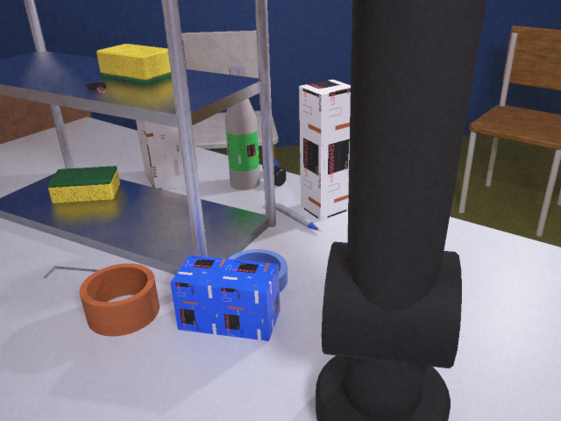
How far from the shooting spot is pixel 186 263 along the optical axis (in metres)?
0.68

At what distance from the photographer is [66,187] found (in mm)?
954

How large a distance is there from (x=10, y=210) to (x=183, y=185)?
306mm

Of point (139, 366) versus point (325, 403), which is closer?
point (325, 403)

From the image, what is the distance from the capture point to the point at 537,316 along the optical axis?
0.68 meters

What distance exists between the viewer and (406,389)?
484mm

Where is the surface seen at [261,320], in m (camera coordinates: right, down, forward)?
(-0.023, 0.135, 0.639)

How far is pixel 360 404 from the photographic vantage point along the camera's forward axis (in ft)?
1.65

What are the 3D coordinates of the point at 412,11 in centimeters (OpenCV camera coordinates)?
(7.3, -11.0, 28.5)

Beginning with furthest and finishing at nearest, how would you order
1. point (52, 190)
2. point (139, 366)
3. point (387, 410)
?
point (52, 190), point (139, 366), point (387, 410)

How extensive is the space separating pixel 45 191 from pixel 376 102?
853 millimetres

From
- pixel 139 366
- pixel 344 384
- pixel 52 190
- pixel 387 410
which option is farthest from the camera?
pixel 52 190

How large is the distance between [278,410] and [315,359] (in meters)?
0.09

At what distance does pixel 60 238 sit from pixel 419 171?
2.355 feet

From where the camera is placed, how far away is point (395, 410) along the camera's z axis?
1.621ft

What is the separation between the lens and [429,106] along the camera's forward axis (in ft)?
1.04

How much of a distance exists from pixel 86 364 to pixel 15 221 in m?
0.42

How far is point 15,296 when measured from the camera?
75.6 centimetres

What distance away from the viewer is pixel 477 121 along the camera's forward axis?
243.0 cm

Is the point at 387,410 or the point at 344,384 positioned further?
the point at 344,384

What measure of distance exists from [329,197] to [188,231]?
245 mm

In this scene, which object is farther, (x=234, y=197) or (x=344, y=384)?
(x=234, y=197)

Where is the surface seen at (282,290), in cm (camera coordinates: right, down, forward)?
(0.3, 11.4, 74.4)
